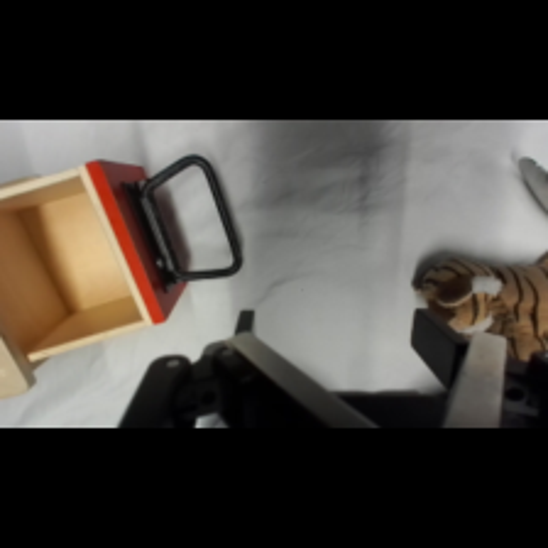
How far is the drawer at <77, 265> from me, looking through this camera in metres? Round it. 0.28m
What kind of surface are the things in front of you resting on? A white, slightly wrinkled covering.
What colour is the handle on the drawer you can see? The drawer's handle is black.
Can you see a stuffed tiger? Yes, there is a stuffed tiger on the right.
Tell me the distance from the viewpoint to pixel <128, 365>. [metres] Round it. 0.33m
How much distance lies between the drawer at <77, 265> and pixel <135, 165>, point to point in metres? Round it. 0.12m
